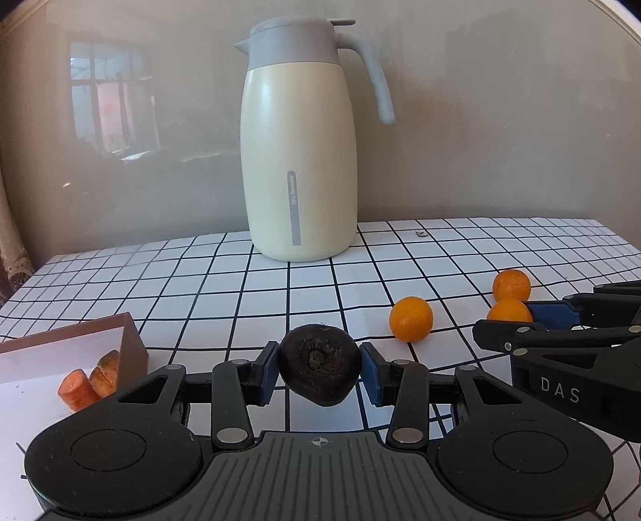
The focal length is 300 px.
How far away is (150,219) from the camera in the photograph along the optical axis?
0.425m

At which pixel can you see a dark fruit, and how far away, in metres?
(319,370), 0.132 metres

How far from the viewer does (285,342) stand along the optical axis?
14.1 cm

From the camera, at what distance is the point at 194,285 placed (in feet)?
1.001

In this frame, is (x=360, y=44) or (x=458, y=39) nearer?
(x=360, y=44)

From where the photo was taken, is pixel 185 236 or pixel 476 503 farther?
pixel 185 236

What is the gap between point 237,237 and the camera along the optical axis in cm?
40.3

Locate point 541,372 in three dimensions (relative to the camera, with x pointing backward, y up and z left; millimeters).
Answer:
(-88, -37, -86)

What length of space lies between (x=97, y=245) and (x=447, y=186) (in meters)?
0.614

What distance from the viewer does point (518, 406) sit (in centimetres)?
6.3

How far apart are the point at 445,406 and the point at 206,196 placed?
0.409 metres

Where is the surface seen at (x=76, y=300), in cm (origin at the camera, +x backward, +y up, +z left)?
(-28.4, -2.9, 30.7)

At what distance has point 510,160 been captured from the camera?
0.411 m

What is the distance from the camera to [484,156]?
16.04 inches

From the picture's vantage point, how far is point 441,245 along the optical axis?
1.183ft

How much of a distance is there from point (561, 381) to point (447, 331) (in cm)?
15.4

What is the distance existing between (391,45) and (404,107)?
0.321ft

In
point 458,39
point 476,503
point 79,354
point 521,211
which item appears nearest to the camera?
point 476,503
